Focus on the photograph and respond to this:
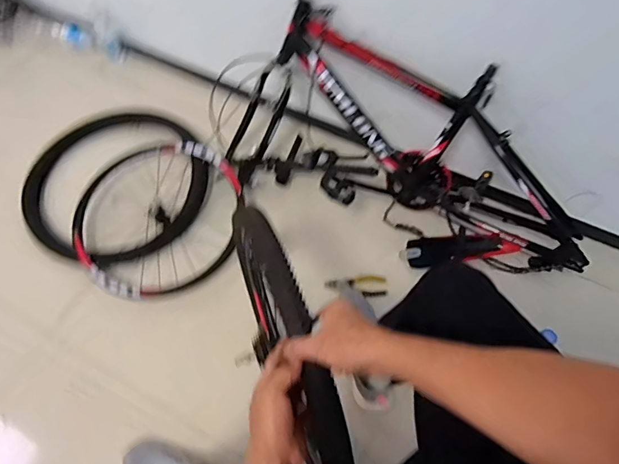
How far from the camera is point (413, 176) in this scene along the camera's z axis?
1.135m

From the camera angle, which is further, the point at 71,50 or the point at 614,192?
the point at 71,50

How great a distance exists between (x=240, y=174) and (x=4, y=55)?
42.01 inches

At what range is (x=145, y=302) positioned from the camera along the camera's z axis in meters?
1.040

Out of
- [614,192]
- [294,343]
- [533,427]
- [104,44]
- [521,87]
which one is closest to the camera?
[533,427]

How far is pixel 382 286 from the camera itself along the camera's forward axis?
1.156 m

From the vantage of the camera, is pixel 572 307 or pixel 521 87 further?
pixel 572 307

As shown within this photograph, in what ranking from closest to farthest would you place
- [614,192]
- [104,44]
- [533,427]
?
1. [533,427]
2. [614,192]
3. [104,44]

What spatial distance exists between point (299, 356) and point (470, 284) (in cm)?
31.3

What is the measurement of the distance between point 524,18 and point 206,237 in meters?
0.848

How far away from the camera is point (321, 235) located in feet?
4.203

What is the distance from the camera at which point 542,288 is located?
116.8cm

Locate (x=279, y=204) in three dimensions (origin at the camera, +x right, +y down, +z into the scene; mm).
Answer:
(-89, -80, 1261)

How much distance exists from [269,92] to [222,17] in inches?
9.75

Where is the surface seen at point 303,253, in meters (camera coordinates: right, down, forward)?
(-0.019, 0.064, 1.256)

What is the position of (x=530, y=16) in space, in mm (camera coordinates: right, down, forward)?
(387, -381, 797)

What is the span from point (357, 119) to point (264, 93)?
381 mm

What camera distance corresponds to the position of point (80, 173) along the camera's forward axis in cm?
123.8

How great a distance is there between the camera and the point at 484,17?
862mm

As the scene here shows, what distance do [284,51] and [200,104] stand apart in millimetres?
366

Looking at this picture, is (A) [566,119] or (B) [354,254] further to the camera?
(B) [354,254]

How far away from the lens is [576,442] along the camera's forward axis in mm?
331

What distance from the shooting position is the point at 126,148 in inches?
50.20
